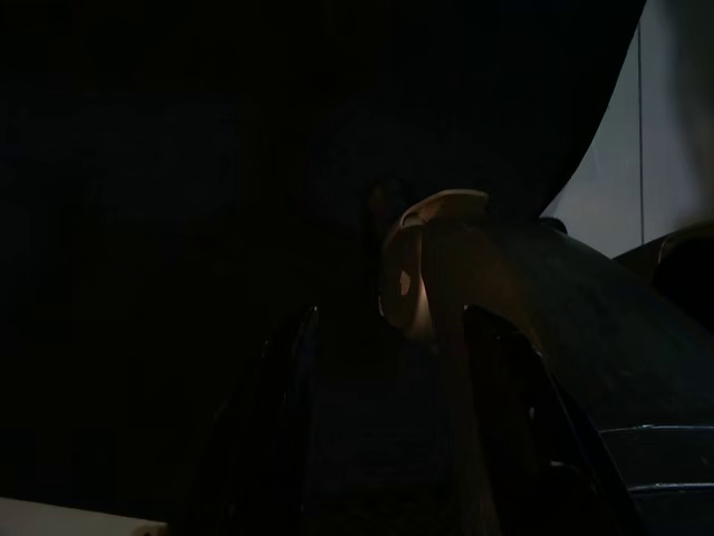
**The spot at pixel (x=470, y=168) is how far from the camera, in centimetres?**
60.0 centimetres or so.

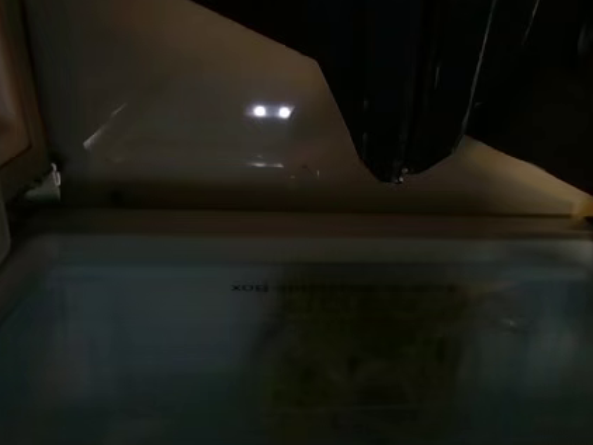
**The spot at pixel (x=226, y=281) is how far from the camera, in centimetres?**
46.7 centimetres or so.

